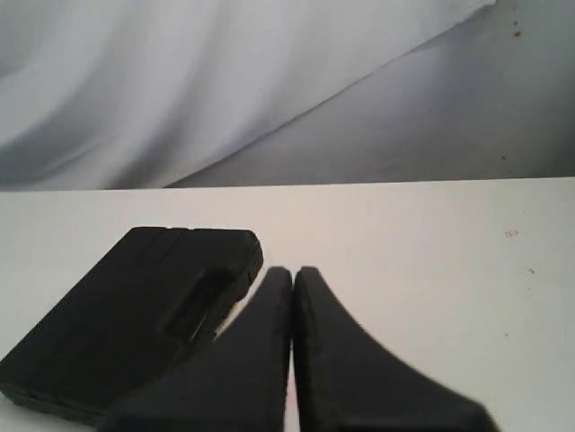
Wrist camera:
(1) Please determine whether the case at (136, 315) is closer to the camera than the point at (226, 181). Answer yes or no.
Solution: Yes
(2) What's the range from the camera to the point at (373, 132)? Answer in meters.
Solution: The camera is 0.950 meters from the point at (373, 132).
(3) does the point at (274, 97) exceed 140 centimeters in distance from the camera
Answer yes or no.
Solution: No
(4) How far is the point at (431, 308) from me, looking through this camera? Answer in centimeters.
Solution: It's roughly 49.9 centimeters from the lens.
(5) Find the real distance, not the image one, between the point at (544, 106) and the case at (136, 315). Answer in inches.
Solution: Around 31.0 inches.
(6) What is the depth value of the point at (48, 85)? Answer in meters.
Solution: 1.055 meters, roughly.
